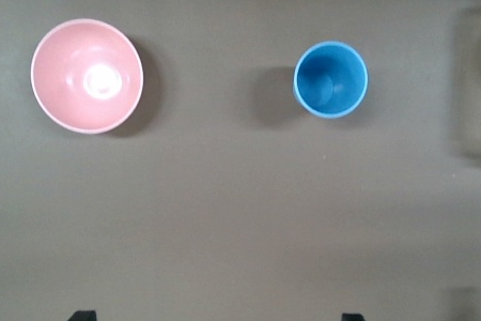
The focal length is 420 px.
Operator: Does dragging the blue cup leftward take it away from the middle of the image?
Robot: No
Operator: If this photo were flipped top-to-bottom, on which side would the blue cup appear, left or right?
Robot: Right
